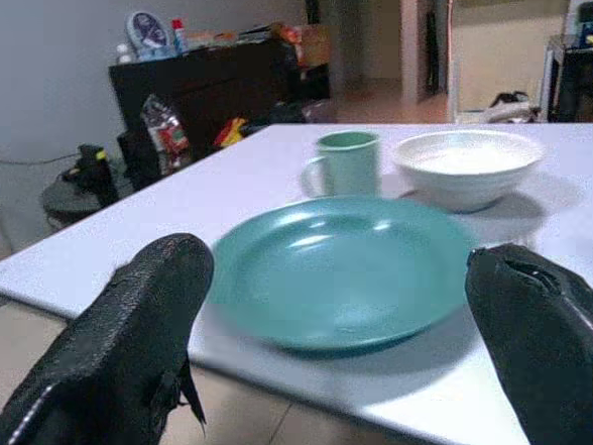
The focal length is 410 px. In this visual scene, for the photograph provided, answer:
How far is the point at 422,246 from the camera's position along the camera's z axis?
366 mm

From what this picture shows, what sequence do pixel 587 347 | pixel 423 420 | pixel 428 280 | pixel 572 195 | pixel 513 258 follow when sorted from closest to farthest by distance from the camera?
pixel 587 347, pixel 513 258, pixel 423 420, pixel 428 280, pixel 572 195

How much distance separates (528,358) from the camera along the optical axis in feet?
0.247

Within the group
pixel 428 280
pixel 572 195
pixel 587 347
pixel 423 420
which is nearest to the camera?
pixel 587 347

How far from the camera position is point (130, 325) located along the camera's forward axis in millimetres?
64

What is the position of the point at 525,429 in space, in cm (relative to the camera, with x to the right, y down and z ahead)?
(4.4, 4.0, 7.7)

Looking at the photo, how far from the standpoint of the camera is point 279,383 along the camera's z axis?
275mm

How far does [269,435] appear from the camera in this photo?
0.935 m

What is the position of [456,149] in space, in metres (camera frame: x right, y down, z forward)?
(0.202, -0.092, 0.516)

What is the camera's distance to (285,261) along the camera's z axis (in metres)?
0.387

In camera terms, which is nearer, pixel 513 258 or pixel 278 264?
pixel 513 258

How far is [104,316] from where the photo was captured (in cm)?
6.5

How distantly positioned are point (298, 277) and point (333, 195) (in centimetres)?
15.5

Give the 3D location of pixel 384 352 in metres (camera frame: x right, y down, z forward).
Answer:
(0.062, 0.091, 0.286)

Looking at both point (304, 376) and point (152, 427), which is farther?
point (304, 376)

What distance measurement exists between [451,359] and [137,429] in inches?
9.86

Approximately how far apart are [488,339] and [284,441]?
950 mm

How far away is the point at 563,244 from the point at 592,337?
0.377 metres

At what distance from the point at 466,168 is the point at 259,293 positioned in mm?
313

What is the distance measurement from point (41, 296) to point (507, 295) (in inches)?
18.05

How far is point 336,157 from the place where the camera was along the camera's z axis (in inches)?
18.22

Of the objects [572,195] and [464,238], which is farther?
[572,195]

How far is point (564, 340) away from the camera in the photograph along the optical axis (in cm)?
6.5
